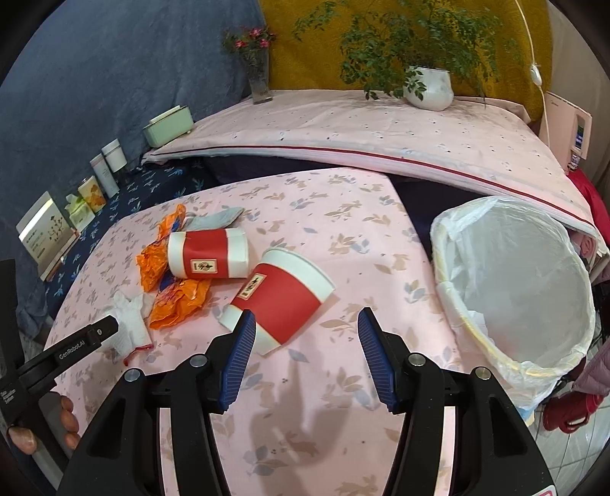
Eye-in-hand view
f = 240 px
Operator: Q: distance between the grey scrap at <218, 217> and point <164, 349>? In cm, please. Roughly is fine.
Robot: 20
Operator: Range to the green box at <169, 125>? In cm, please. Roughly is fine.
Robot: 68
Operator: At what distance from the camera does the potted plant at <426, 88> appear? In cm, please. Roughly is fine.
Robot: 48
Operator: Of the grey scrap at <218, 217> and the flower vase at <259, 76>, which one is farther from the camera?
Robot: flower vase
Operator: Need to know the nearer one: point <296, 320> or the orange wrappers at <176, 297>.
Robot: point <296, 320>
